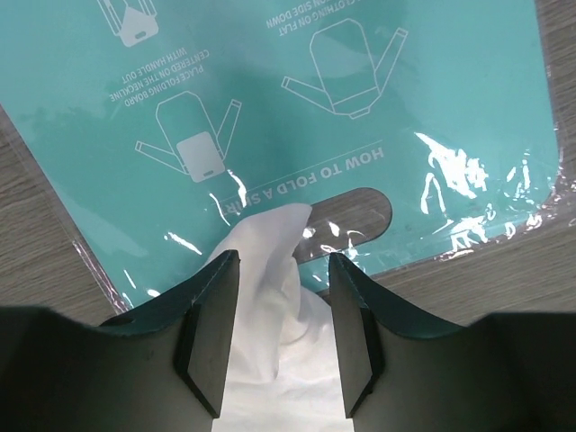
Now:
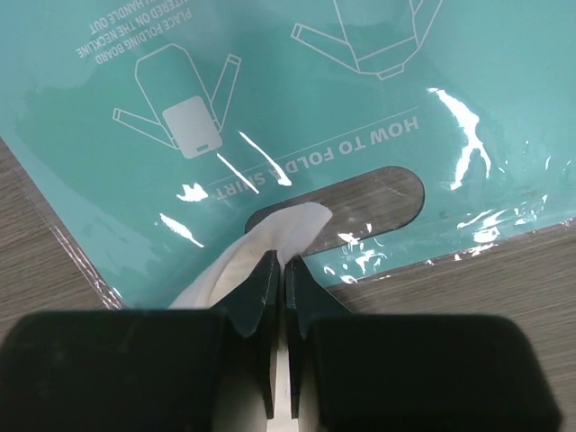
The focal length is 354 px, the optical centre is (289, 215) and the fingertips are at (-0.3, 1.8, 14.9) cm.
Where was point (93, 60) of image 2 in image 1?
[122, 103]
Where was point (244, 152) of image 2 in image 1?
[242, 177]
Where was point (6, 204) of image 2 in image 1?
[36, 222]
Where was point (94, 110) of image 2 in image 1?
[120, 142]
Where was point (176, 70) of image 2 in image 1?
[189, 111]
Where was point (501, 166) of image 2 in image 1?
[451, 187]
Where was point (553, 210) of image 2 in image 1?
[495, 222]
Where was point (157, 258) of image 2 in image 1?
[163, 268]
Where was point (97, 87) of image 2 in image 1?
[124, 124]
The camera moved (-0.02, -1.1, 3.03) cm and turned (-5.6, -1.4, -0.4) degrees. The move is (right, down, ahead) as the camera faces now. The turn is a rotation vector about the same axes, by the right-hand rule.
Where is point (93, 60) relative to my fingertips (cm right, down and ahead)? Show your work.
Same point in image 1: (122, 103)
Lens distortion: small
With the camera's turn undone = (122, 103) rotated by (5.6, 1.4, 0.4) degrees = (127, 64)
Parallax in x = 127 - 93 = 34 px
Pixels from centre = 127 - 289 = -162 px
Depth = (focal length * move right - pixels from centre * move ahead) / parallax = (354 * (-0.02) - (-162) * 3.03) / 34 = (-7.08 - (-490.86)) / 34 = 483.78 / 34 = 14.2 cm
Right of the camera ~ -8.0 cm
Down from the camera ~ -6.3 cm
Offset = (right, down, depth) - fingertips = (-8.0, -6.3, 14.2) - (-0.3, 1.8, 14.9) = (-7.7, -8.1, -0.7) cm
Between the fingers? no
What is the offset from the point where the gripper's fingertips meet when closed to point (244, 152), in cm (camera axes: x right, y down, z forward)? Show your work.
Same point in image 1: (242, 177)
Lens distortion: small
With the camera's turn undone = (242, 177) rotated by (5.6, 1.4, 0.4) degrees = (251, 141)
Parallax in y = 141 - 152 = -11 px
Pixels from centre = 141 - 215 = -74 px
Depth = (focal length * move down - pixels from centre * move ahead) / parallax = (354 * (-1.1) - (-74) * 3.03) / (-11) = (-389.4 - (-224.22)) / (-11) = -165.18 / (-11) = 15.0 cm
Right of the camera = (x - centre x) * depth / focal length = (244 - 289) * 15.0 / 354 = -1.9 cm
Down from the camera = (y - centre y) * depth / focal length = (152 - 215) * 15.0 / 354 = -2.7 cm
Offset = (right, down, depth) - fingertips = (-1.9, -2.7, 15.0) - (-0.3, 1.8, 14.9) = (-1.6, -4.5, 0.1) cm
Between the fingers? no
